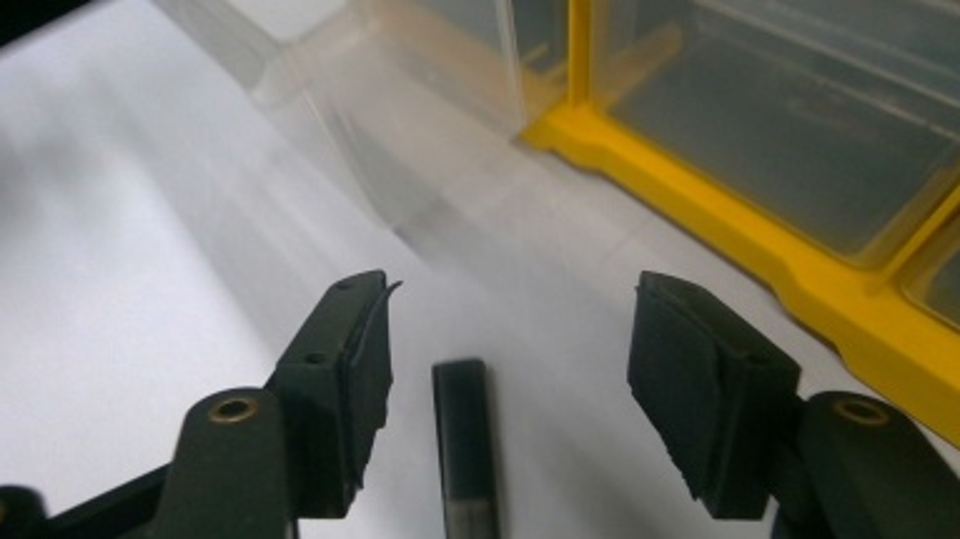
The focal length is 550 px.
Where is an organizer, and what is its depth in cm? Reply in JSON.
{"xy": [815, 151], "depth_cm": 14.8}
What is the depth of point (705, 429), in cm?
8.0
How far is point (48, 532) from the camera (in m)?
0.06
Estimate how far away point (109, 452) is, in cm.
19.8
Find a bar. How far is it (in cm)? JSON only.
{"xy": [462, 455], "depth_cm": 16.9}
